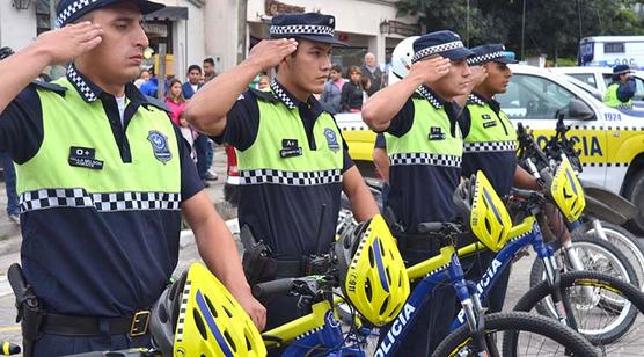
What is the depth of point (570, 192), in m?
5.164
